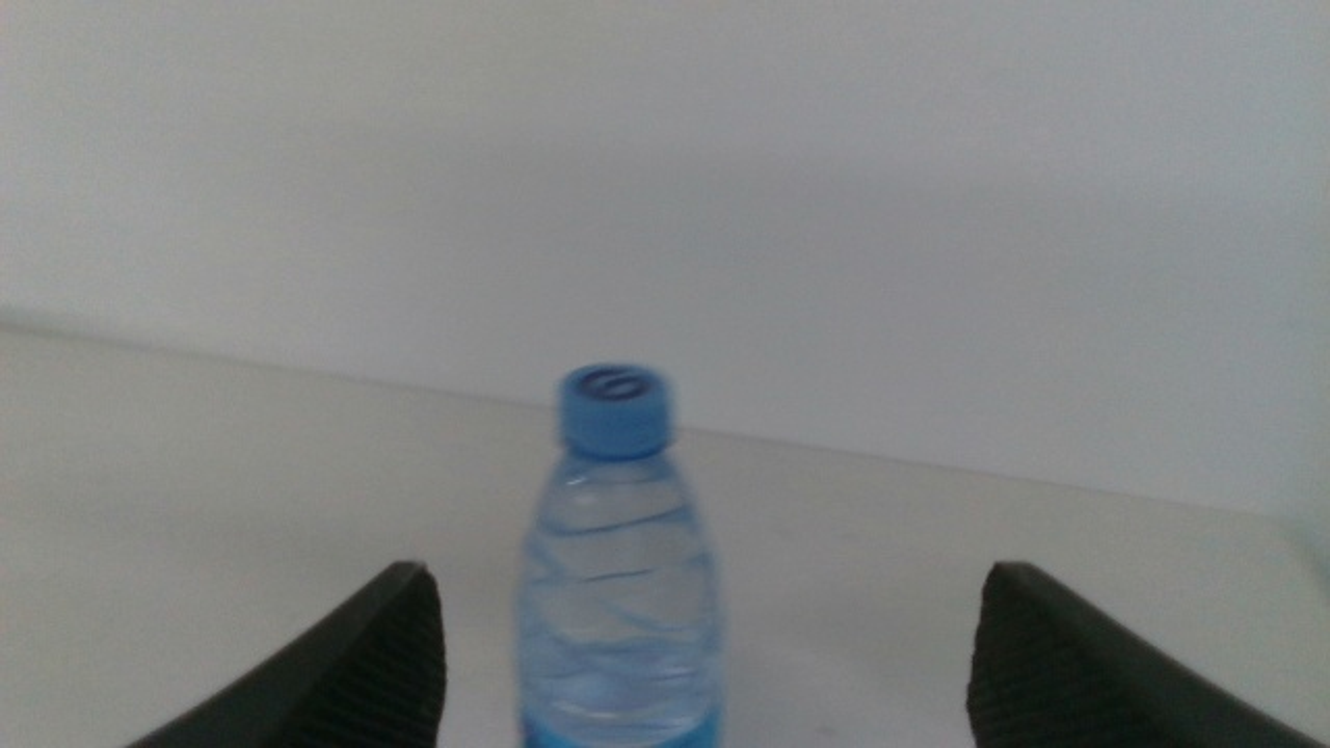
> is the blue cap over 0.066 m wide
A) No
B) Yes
A)
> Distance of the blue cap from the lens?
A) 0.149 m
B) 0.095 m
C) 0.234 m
C)
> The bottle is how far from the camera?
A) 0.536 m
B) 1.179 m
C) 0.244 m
C)
